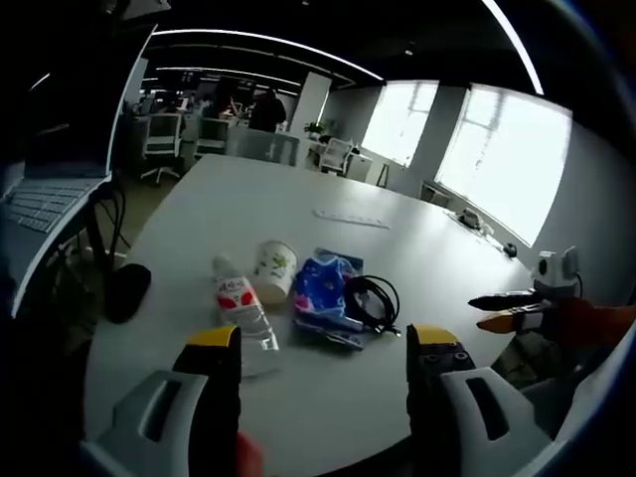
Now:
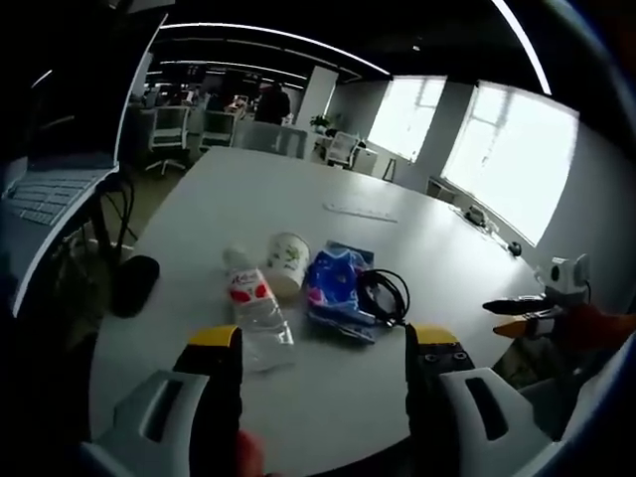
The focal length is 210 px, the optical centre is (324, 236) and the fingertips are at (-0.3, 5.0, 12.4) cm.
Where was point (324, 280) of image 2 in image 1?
[312, 287]
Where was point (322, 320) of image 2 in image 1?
[309, 327]
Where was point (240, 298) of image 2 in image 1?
[227, 305]
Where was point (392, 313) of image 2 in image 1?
[381, 319]
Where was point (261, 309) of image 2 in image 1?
[247, 315]
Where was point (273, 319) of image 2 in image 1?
[258, 326]
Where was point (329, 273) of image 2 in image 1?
[317, 280]
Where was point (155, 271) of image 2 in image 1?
[147, 278]
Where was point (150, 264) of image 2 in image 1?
[142, 272]
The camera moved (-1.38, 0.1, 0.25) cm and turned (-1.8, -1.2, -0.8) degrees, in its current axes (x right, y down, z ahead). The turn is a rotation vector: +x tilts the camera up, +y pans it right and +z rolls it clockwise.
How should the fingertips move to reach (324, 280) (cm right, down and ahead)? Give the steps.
Match in image 1: (312, 287)
Lens distortion: small
Without the rotation = (312, 287) rotated by (1.8, 1.2, 0.8) degrees = (316, 280)
Parallax in x = 316 - 324 = -8 px, too small to triangulate
Depth ~ 32.3 cm
Right of the camera = (x - centre x) * depth / focal length = (324 - 324) * 32.3 / 210 = 0.0 cm
Down from the camera = (y - centre y) * depth / focal length = (280 - 236) * 32.3 / 210 = 6.8 cm
Offset = (right, down, depth) - fingertips = (0.0, 6.8, 32.3) - (-0.3, 5.0, 12.4) = (0.3, 1.8, 19.9) cm
If I closed now, would that point be between the fingertips? no
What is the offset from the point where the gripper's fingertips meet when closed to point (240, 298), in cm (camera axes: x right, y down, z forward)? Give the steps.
Match in image 1: (227, 305)
Lens distortion: too large to triangulate
Depth ~ 21.0 cm
Right of the camera ~ -9.1 cm
Down from the camera ~ 6.7 cm
Offset = (right, down, depth) - fingertips = (-9.1, 6.7, 21.0) - (-0.3, 5.0, 12.4) = (-8.8, 1.7, 8.6) cm
If I closed now, would that point be between the fingertips? no
